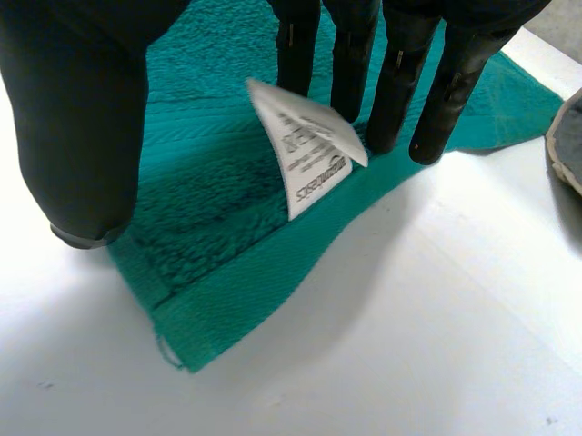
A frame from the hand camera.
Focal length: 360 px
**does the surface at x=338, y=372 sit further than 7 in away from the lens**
No.

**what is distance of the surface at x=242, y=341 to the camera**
4.2 in.

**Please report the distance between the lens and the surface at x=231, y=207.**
5.2 in.

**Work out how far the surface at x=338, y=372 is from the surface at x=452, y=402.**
1.6 in.

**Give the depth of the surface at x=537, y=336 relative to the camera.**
5.8 in.

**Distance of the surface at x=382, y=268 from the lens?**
5.6 in.

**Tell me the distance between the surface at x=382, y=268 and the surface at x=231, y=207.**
2.5 in.

